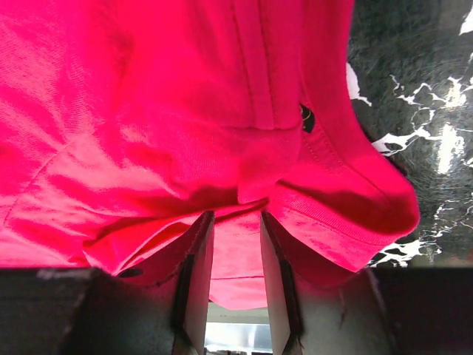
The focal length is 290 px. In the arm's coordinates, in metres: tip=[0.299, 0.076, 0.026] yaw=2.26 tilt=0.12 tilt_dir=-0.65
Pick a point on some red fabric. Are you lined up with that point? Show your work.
Red fabric: pixel (150, 114)
Where the gripper would land: (237, 207)
Gap right in the picture ≈ -0.031 m
Gap up in the picture ≈ 0.061 m
Picture right, in the arm's axes = (cos(yaw), sin(yaw)) = (cos(2.26), sin(2.26)) = (-0.636, 0.772)
Picture up, in the arm's axes = (-sin(yaw), cos(yaw)) = (-0.772, -0.636)
Move = gap right · picture right + gap up · picture up = -0.031 · (-0.636, 0.772) + 0.061 · (-0.772, -0.636) = (-0.027, -0.063) m
Goal = tip + move = (0.299, 0.076) + (-0.027, -0.063) = (0.272, 0.013) m
Distance to move = √((-0.027)² + (-0.063)²) = 0.069 m
Lined up (within 0.02 m)? 0.069 ≥ 0.02, so no
